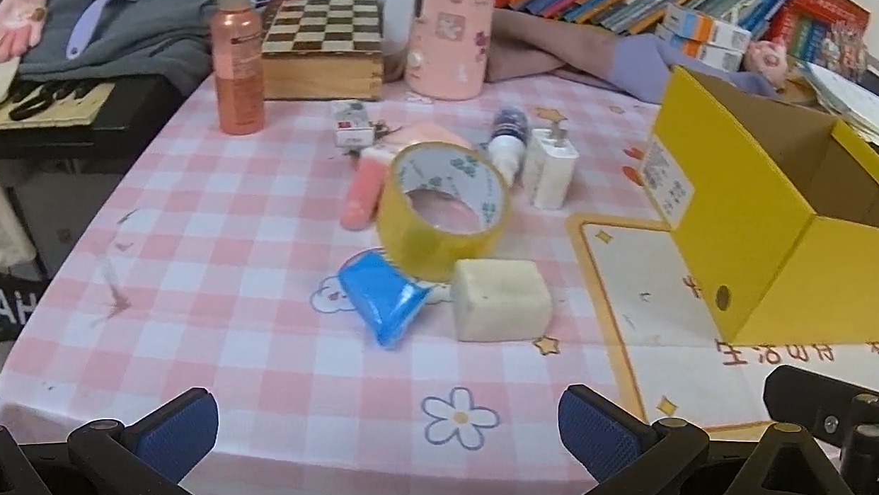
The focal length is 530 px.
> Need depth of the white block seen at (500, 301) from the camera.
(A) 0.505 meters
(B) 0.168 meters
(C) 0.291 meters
C
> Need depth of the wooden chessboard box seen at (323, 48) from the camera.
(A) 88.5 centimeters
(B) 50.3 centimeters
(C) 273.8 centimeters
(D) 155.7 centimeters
B
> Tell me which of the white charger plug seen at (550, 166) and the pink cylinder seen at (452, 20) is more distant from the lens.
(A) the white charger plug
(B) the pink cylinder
B
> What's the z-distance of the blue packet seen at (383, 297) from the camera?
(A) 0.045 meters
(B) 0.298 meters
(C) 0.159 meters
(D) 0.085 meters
B
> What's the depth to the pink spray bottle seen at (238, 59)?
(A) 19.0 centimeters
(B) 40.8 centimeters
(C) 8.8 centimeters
B
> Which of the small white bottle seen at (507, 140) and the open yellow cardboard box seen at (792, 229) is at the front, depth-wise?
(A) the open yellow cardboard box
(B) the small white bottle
A
